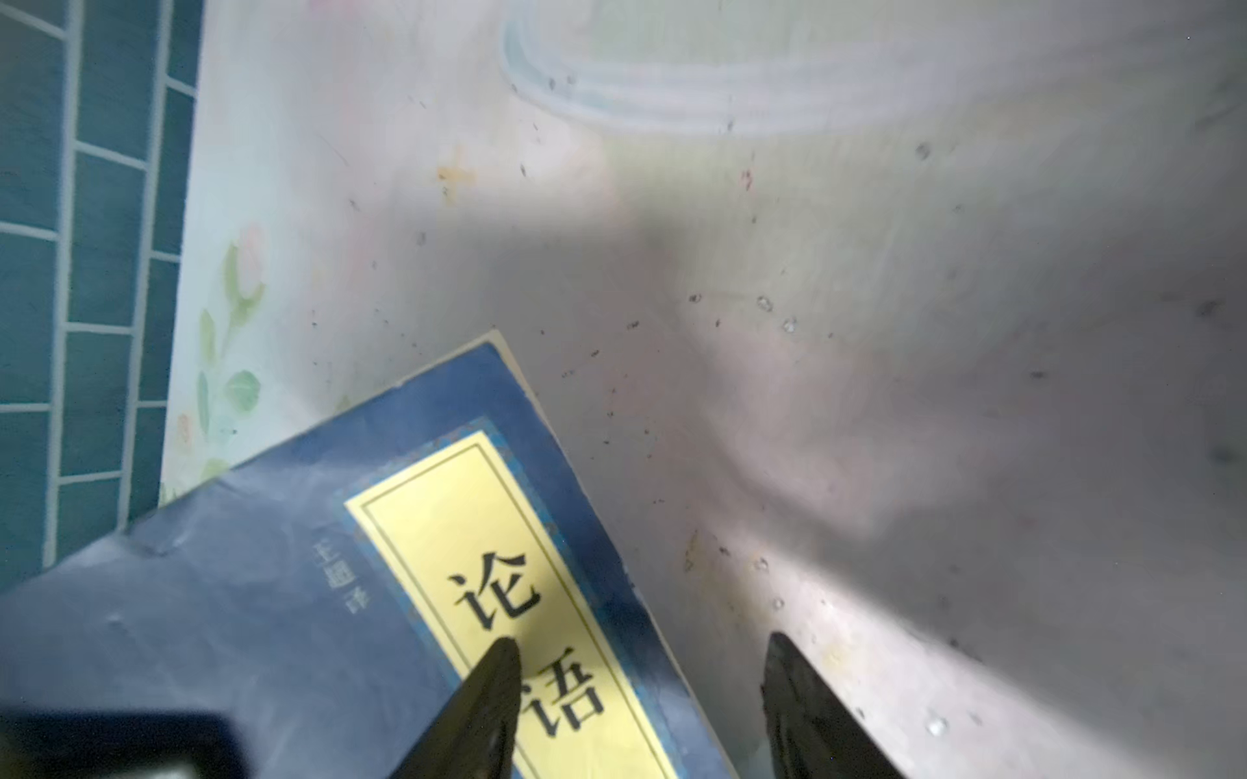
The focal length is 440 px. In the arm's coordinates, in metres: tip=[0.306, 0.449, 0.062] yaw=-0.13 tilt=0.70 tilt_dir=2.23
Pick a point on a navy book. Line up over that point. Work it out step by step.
Navy book: at (236, 641)
Where the gripper would land: (708, 582)
Offset right in the image: about -0.066 m
Offset up in the image: about 0.006 m (measured in the arm's xy plane; from this camera angle, the point appears below the landing spot)
Image right, in the arm's axes = (cos(yaw), sin(yaw)) = (cos(-0.13), sin(-0.13)) = (0.992, -0.130)
Image up, in the arm's axes = (-sin(yaw), cos(yaw)) = (0.130, 0.992)
Move = offset right * image right + offset up * image up = -0.066 * (0.992, -0.130) + 0.006 * (0.130, 0.992) = (-0.065, 0.015) m
New position = tip + move = (0.306, 0.449) + (-0.065, 0.015) = (0.241, 0.464) m
Distance to move = sqrt((-0.065)^2 + 0.015^2) = 0.067 m
Lined up before moving (within 0.02 m)? 0.067 >= 0.02, so no
